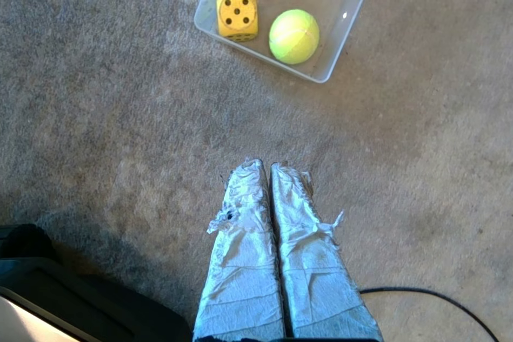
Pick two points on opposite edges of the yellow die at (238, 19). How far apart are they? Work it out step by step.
Physical size: about 5.2 cm
Edges: (217, 19), (257, 19)
Size in the image = 257 - 217 = 40 px
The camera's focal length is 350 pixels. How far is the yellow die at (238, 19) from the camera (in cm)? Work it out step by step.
Distance = focal length * physical size / size in the image = 350 * 5.2 / 40 = 45.5 cm
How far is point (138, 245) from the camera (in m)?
0.562
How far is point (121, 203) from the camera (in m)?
0.548
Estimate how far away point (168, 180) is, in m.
0.540
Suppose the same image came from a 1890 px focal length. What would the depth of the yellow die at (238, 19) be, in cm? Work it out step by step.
Distance = focal length * physical size / size in the image = 1890 * 5.2 / 40 = 245.7 cm
